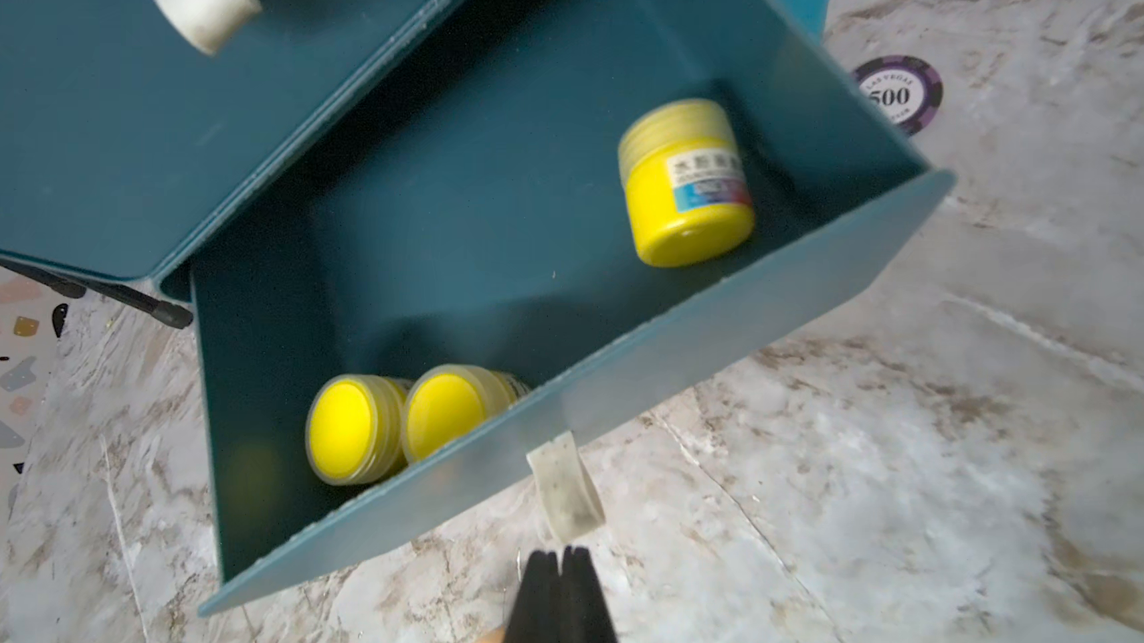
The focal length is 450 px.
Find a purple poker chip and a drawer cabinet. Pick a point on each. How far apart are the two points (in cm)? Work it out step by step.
Purple poker chip: pixel (896, 96), depth ≈ 20.2 cm
Drawer cabinet: pixel (66, 126), depth ≈ 10.2 cm
Gap in the image plane ≈ 26.8 cm
Depth gap = 20.2 - 10.2 = 10.0 cm
Distance = √(gap in the image plane² + depth gap²) = √(26.8² + 10.0²) = 28.6 cm
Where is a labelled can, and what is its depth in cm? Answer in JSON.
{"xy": [690, 185], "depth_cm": 12.7}
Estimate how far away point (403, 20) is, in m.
0.111
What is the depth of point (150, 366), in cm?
42.2
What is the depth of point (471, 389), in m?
0.133
